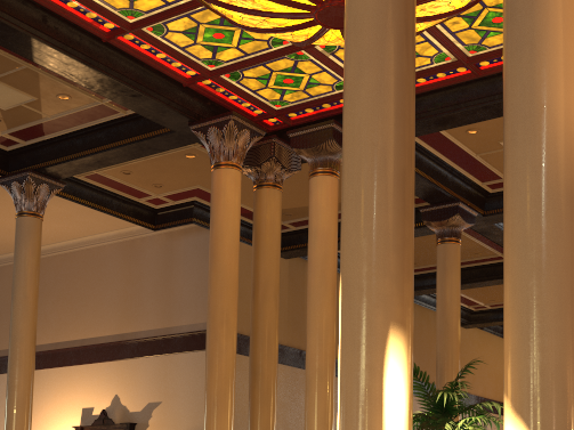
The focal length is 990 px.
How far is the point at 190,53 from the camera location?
36.2ft

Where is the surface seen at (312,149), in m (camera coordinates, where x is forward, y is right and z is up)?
(12.06, 0.29, 0.74)

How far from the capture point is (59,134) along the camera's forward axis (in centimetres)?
1320

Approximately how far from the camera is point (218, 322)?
1127 centimetres

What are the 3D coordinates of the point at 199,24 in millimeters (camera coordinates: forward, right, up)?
(10448, -895, 1850)

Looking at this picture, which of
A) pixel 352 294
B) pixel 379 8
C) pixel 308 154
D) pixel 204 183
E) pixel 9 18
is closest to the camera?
pixel 352 294

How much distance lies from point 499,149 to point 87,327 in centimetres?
806

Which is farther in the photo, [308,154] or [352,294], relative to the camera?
[308,154]

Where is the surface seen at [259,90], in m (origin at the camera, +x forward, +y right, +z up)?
(11.89, -0.33, 1.39)

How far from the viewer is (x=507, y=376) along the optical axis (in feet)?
13.4

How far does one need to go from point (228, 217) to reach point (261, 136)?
115 cm

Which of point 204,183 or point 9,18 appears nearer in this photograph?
point 9,18

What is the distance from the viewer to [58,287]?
18345 millimetres

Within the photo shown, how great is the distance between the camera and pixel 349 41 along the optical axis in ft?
16.4

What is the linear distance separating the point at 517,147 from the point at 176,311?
12.7 metres

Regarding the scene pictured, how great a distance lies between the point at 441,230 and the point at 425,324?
761cm

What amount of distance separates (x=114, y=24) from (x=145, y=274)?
7292 mm

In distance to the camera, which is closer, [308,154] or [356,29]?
[356,29]

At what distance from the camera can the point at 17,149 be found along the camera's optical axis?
45.1 ft

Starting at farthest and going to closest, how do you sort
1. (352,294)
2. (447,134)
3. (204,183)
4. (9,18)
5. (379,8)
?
(204,183) → (447,134) → (9,18) → (379,8) → (352,294)

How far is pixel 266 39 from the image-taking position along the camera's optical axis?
10722 millimetres

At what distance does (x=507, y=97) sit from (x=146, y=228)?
1335cm

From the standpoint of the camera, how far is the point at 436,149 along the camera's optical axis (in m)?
13.6
